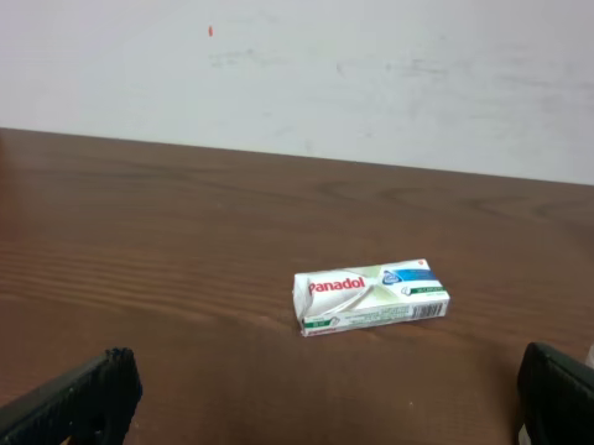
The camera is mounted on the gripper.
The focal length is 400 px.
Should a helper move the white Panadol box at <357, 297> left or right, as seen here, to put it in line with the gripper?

left

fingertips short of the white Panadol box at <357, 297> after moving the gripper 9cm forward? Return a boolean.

true

